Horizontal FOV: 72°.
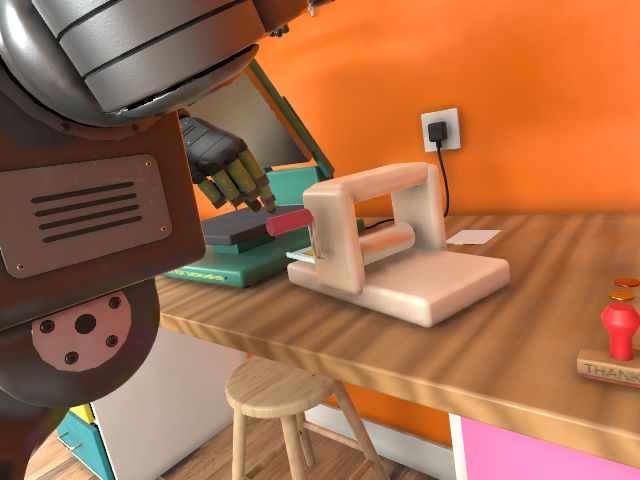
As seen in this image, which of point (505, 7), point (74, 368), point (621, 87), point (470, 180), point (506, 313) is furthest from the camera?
point (470, 180)

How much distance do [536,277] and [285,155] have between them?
515 millimetres

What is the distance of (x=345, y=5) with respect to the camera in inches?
40.23

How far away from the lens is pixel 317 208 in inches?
22.47

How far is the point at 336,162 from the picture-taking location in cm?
116.9

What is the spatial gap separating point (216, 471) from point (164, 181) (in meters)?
1.377

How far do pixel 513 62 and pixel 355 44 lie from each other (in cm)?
36.9

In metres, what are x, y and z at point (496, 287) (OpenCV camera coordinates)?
(0.218, 0.059, 0.544)

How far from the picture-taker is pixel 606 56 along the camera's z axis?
0.739 metres

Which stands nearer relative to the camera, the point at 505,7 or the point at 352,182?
the point at 352,182

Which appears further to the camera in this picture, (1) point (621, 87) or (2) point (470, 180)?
(2) point (470, 180)

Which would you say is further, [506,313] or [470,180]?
[470,180]

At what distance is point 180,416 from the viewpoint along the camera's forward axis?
150.5cm

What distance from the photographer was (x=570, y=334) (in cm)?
42.4

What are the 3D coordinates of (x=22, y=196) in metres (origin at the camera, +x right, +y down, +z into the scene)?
(-0.172, -0.025, 0.254)

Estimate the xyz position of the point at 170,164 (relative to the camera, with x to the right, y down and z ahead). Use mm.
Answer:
(-110, -56, 325)

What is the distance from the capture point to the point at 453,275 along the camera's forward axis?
533 millimetres

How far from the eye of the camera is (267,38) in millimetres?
1200

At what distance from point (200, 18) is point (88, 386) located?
0.824ft

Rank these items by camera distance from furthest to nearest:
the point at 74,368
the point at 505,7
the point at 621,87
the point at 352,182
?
the point at 505,7 > the point at 621,87 > the point at 352,182 > the point at 74,368

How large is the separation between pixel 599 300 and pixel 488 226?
0.386 meters

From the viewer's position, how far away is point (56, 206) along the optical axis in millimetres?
268

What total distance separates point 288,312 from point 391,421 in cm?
87.5
